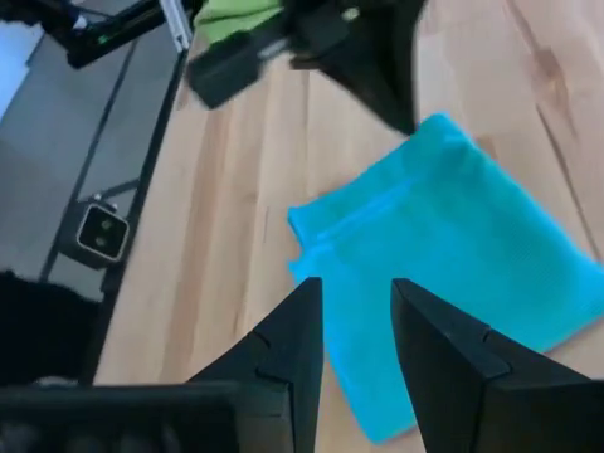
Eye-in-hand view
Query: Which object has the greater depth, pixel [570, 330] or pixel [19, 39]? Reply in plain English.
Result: Out of pixel [570, 330] and pixel [19, 39], the one further from the camera is pixel [19, 39].
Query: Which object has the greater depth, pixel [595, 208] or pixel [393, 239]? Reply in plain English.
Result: Out of pixel [595, 208] and pixel [393, 239], the one further from the camera is pixel [393, 239].
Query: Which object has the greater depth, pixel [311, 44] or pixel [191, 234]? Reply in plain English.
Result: Out of pixel [311, 44] and pixel [191, 234], the one further from the camera is pixel [191, 234].
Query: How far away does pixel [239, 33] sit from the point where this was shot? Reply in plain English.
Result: The distance from the camera to pixel [239, 33] comes out to 18.7 cm.
